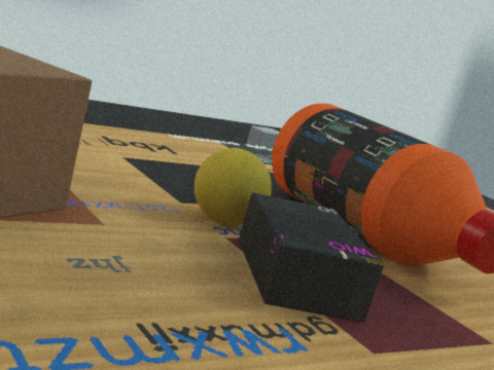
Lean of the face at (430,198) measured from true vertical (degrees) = 24
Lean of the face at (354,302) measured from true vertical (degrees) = 0
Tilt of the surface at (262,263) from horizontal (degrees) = 90
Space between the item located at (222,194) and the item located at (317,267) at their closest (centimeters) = 0.7
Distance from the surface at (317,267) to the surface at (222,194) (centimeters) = 8.8
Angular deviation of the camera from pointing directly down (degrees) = 76
